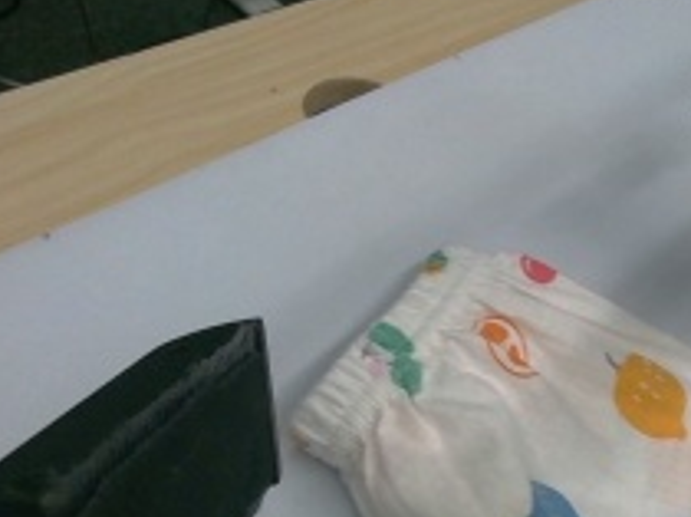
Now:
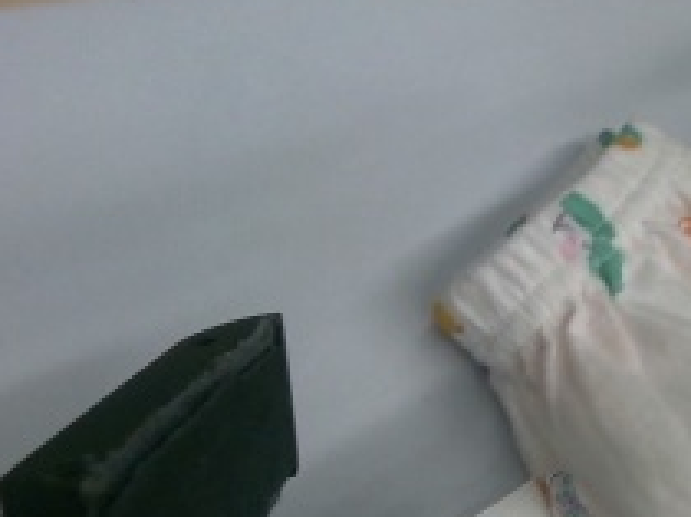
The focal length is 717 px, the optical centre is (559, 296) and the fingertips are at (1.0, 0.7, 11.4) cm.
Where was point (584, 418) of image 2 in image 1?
[392, 496]
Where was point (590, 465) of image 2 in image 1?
out of view
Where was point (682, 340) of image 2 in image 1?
[468, 420]
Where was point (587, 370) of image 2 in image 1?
[390, 459]
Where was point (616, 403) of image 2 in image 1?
[413, 480]
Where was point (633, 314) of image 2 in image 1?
[429, 408]
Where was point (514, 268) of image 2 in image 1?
[334, 393]
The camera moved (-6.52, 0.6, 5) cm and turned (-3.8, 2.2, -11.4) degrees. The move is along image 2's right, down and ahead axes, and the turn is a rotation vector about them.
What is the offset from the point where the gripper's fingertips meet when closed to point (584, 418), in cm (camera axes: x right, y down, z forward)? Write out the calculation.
Same point in image 1: (392, 496)
Lens distortion: small
With the camera's turn undone = (392, 496) rotated by (3.8, -2.2, 11.4) degrees = (334, 408)
Disparity in x = 334 - 584 = -250 px
Pixels from centre = 334 - 559 = -225 px
Depth = (focal length * move right - pixels from centre * move ahead) / disparity = (717 * (-6.52) - (-225) * 5) / (-250) = (-4674.84 - (-1125)) / (-250) = -3549.84 / (-250) = 14.2 cm
Right of the camera = (x - centre x) * depth / focal length = (584 - 559) * 14.2 / 717 = 0.5 cm
Down from the camera = (y - centre y) * depth / focal length = (418 - 296) * 14.2 / 717 = 2.4 cm
Offset = (right, down, depth) - fingertips = (0.5, 2.4, 14.2) - (1.0, 0.7, 11.4) = (-0.5, 1.7, 2.8) cm
Between the fingers? no
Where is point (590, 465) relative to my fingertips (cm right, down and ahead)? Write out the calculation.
Same point in image 1: out of view, so can't triangulate
Estimated depth: about 14.5 cm
Right of the camera = (x - centre x) * depth / focal length = (590 - 559) * 14.5 / 717 = 0.6 cm
Down from the camera = (y - centre y) * depth / focal length = (465 - 296) * 14.5 / 717 = 3.4 cm
Offset = (right, down, depth) - fingertips = (0.6, 3.4, 14.5) - (1.0, 0.7, 11.4) = (-0.4, 2.7, 3.1) cm
Between the fingers? no
